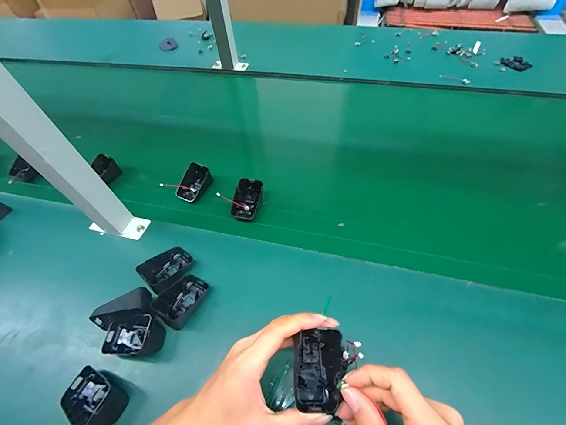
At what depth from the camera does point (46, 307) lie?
0.394 metres

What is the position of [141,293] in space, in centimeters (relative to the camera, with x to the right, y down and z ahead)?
(-19.5, 11.2, 37.7)

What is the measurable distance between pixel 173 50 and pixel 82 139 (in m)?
0.455

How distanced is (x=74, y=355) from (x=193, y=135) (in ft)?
1.664

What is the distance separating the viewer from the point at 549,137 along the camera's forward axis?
21.76 inches

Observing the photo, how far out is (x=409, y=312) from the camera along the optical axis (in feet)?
1.171

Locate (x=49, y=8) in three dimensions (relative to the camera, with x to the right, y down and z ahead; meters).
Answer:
(-1.144, -1.003, 1.341)

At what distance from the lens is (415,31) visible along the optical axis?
0.842 metres

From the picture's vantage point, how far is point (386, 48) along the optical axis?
790 mm

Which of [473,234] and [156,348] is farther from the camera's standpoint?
[473,234]

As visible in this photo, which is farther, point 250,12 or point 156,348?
point 250,12

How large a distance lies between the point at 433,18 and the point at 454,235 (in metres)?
1.130

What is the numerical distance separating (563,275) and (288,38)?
92.7 centimetres

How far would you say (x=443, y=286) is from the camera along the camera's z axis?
0.368 m

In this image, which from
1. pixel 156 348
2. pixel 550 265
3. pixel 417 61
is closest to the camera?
pixel 156 348

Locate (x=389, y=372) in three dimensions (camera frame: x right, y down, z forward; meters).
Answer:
(0.085, 0.128, 0.219)

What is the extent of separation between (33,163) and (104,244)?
164mm

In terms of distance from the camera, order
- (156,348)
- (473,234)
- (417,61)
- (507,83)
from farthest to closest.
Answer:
(417,61) > (507,83) > (473,234) > (156,348)

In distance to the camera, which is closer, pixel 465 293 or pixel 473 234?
pixel 465 293

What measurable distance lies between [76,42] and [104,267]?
1.140 m

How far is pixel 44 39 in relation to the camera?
1.037 metres

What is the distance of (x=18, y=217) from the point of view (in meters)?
0.494

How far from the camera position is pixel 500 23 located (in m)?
1.051
